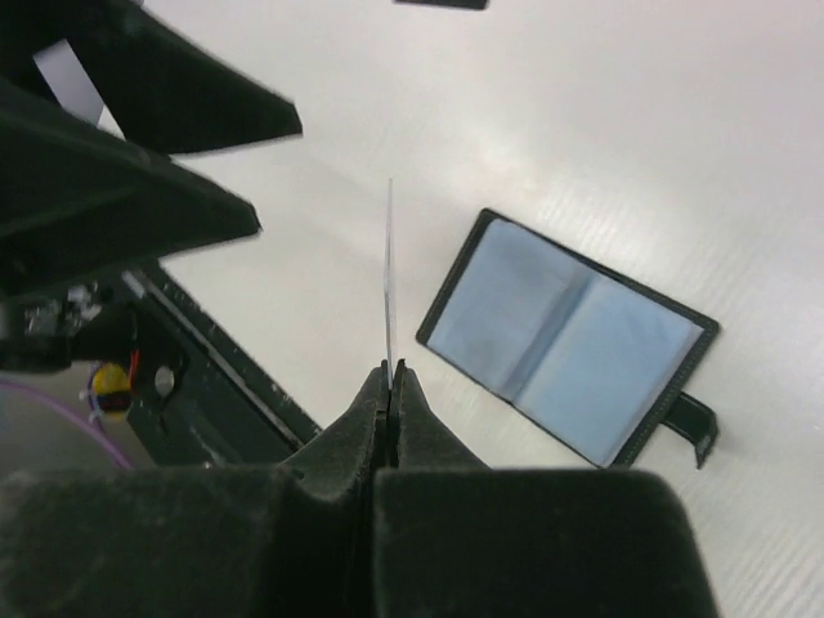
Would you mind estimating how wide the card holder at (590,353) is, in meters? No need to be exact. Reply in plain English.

The real width of the card holder at (590,353) is roughly 0.10 meters.

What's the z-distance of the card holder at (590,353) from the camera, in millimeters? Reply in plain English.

Along the camera's viewing axis, the card holder at (590,353) is 294 millimeters out.

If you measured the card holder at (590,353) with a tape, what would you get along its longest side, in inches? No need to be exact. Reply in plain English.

The estimated length of the card holder at (590,353) is 7 inches.

